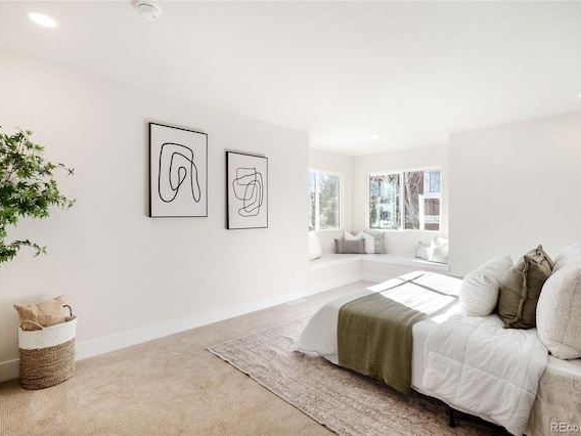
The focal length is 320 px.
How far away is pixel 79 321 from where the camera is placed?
263 centimetres

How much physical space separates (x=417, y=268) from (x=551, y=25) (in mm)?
3591

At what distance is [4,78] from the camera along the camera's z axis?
2294mm

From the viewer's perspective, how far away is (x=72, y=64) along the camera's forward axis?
253 cm

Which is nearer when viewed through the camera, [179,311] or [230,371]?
[230,371]

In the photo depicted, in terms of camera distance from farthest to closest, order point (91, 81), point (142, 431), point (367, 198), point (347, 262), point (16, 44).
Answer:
1. point (367, 198)
2. point (347, 262)
3. point (91, 81)
4. point (16, 44)
5. point (142, 431)

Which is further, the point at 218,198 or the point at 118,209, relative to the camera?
the point at 218,198

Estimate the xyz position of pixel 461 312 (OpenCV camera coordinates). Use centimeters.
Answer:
(118, 65, 220)

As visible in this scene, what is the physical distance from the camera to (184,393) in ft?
7.10

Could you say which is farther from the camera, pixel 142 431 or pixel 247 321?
pixel 247 321

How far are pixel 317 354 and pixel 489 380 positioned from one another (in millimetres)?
1271

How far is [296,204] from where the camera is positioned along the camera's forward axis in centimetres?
448

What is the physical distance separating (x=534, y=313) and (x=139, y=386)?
2624mm

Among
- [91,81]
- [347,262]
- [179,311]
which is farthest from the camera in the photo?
[347,262]

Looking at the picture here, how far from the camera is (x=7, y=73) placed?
2.30 meters

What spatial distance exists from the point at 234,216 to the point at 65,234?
163 centimetres

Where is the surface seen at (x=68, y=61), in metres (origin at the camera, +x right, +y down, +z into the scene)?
(-1.74, -1.22, 2.48)

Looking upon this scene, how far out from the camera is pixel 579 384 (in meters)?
1.45

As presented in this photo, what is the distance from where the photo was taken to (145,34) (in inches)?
82.5

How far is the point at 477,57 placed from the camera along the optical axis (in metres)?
2.41

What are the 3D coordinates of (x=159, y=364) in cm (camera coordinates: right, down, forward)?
(-106, 118, 256)

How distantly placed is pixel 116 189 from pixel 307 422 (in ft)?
7.85

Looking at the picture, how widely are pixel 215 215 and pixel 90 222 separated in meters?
1.21
